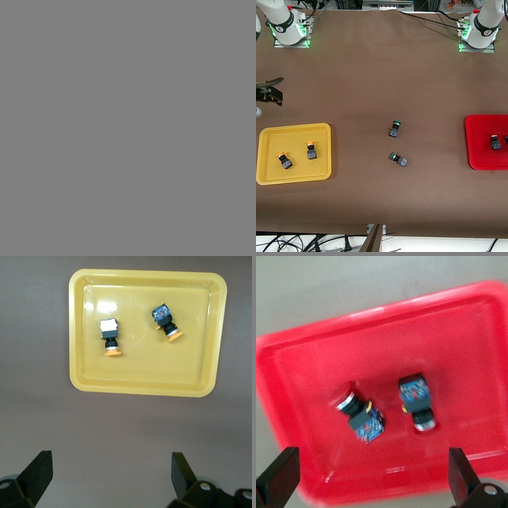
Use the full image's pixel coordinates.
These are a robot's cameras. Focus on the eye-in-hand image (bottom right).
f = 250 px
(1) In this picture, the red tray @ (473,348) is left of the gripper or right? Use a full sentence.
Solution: With respect to the fingers, the red tray @ (473,348) is located on the right.
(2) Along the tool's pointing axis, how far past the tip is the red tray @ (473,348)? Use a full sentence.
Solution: In the pointing direction, the distance still to close between the jaws and the red tray @ (473,348) is 16.8 cm.
